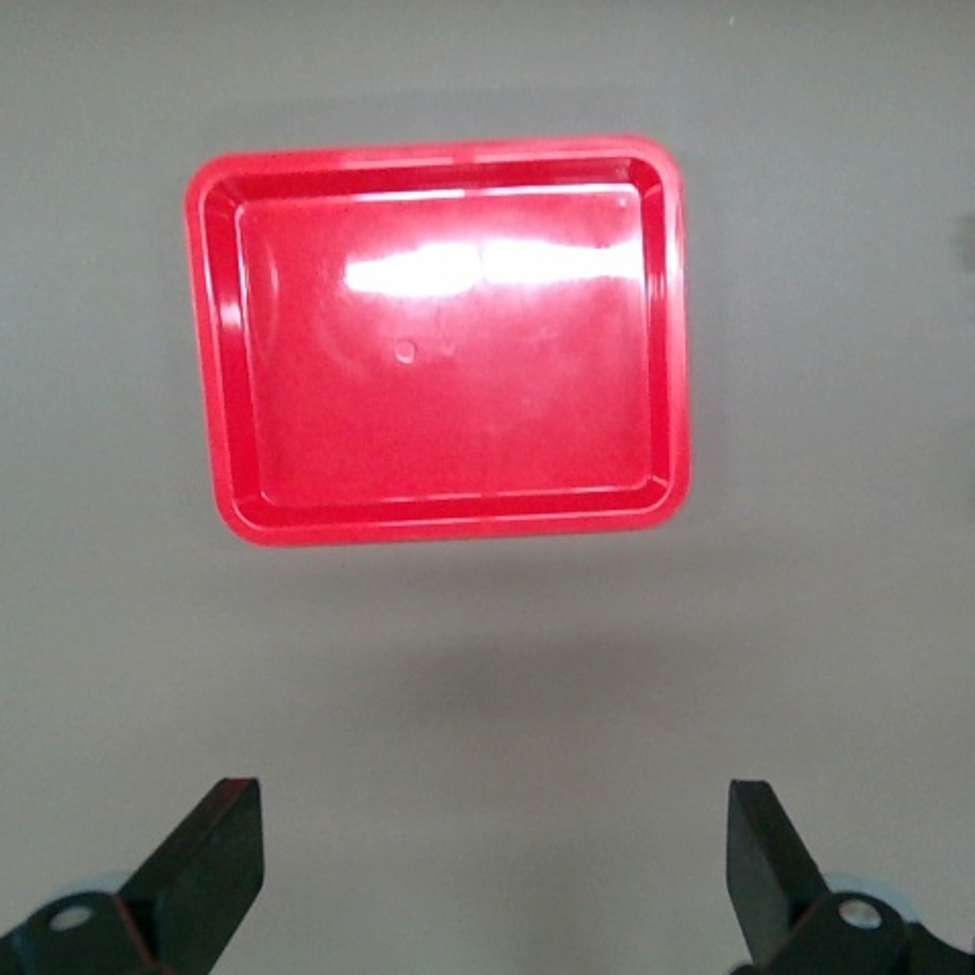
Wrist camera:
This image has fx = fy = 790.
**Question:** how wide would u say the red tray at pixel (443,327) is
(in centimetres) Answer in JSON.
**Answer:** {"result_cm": 32.7}

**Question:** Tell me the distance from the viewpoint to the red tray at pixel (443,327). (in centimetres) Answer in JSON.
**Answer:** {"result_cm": 55.9}

